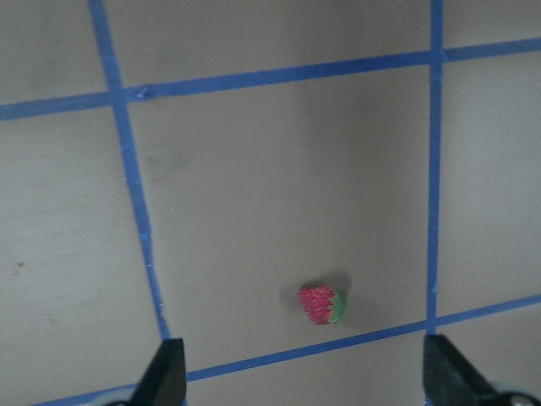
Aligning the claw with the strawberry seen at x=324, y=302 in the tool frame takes 0.029 meters to the right and 0.038 meters down.
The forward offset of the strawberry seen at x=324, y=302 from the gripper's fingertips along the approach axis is 0.154 meters.
